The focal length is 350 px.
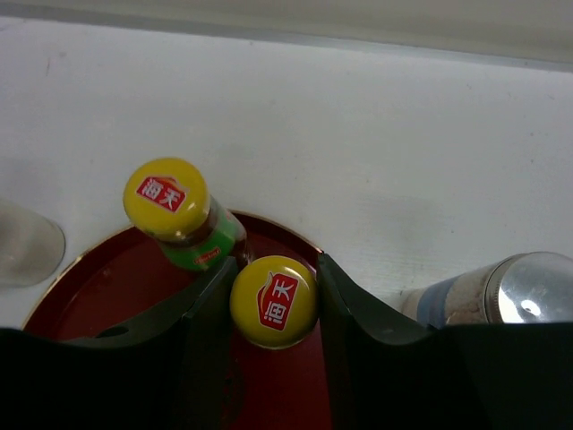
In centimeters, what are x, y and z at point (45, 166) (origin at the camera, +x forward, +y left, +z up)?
(35.3, 24.6, 5.3)

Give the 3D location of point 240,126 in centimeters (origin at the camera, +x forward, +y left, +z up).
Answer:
(36.9, 5.0, 9.6)

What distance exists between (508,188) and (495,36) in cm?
19.0

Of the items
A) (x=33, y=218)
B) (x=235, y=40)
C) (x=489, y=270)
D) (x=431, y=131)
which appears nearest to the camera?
(x=489, y=270)

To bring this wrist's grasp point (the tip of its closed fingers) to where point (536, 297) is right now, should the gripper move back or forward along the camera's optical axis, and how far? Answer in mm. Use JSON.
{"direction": "forward", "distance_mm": 24}

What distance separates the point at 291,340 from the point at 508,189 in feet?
1.08

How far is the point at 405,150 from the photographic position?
363 millimetres

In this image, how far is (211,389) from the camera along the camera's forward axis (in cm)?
9.7

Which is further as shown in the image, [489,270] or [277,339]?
[489,270]

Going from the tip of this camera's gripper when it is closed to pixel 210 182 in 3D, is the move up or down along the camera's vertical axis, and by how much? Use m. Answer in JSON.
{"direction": "up", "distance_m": 0.055}

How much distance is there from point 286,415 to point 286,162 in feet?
0.75

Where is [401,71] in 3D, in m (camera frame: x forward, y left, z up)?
(0.395, -0.128, 0.166)

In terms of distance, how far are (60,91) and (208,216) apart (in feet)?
1.13

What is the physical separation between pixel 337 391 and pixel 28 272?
0.32 meters

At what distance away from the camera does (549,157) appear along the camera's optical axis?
1.194 ft

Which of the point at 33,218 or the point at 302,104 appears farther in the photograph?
the point at 302,104

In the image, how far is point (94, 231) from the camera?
13.08 inches

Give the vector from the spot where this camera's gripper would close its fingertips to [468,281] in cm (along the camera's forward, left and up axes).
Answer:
(6.9, -11.7, -2.0)

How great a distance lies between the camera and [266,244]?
0.32 meters

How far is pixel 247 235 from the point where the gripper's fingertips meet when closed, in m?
0.18

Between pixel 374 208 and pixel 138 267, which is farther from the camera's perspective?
pixel 374 208

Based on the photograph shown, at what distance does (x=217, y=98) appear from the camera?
1.246 ft

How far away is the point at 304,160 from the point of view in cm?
35.8

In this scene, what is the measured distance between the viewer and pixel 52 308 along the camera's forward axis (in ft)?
0.97

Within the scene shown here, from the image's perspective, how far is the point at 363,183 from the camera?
1.153 ft

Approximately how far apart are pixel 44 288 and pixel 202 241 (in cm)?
24.2

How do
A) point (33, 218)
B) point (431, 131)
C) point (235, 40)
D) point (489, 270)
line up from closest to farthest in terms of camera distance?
point (489, 270)
point (33, 218)
point (431, 131)
point (235, 40)
